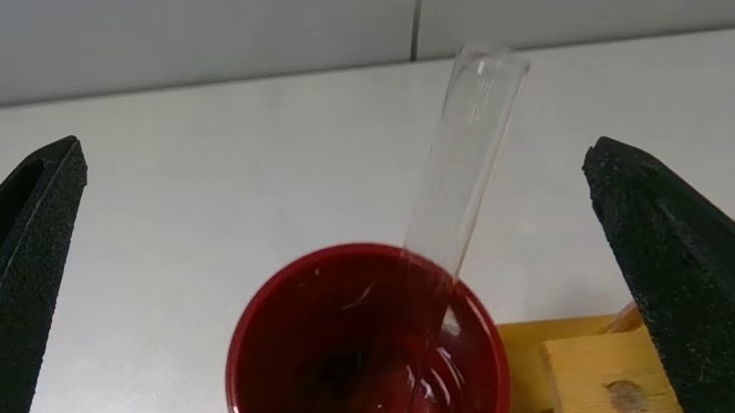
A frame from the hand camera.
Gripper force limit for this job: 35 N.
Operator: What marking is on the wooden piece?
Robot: A dark round spot
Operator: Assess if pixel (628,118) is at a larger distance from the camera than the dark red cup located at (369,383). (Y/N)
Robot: Y
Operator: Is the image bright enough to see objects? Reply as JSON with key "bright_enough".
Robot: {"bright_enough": true}
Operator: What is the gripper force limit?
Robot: The gripper force limit is 35 N.
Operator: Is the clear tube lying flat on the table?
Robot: No, it's leaning upright
